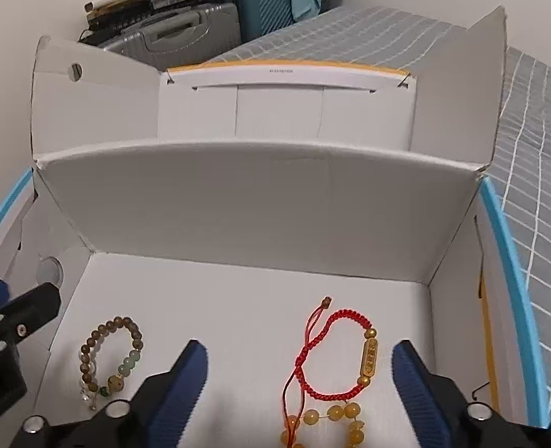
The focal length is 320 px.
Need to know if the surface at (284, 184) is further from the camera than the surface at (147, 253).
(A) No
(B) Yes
(A)
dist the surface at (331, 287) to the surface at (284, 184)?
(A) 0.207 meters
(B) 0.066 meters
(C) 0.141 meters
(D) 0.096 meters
(D)
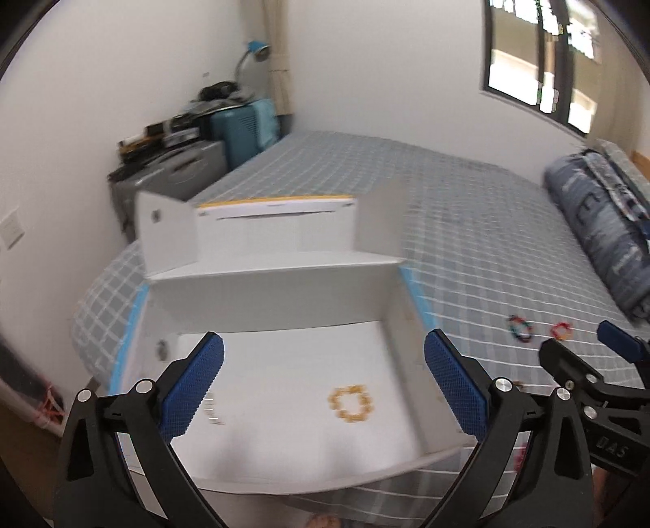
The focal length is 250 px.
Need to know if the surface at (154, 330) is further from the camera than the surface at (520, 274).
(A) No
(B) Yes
(A)
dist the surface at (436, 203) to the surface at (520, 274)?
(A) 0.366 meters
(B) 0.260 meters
(A)
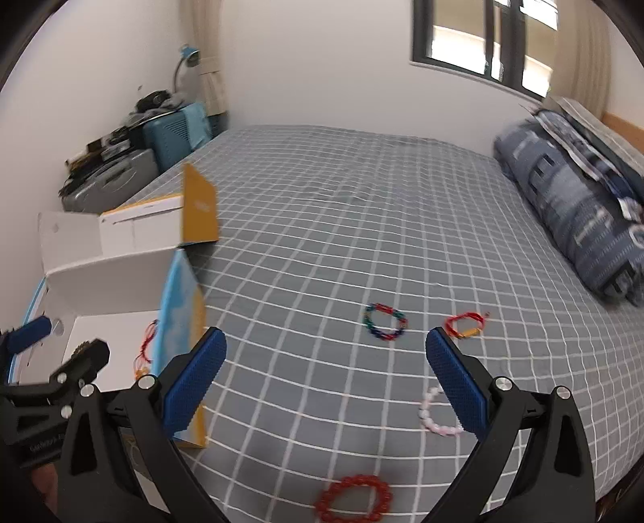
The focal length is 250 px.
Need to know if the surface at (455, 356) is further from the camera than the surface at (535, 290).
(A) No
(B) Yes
(A)
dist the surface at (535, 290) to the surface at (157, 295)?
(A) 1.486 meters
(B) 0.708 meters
(B)
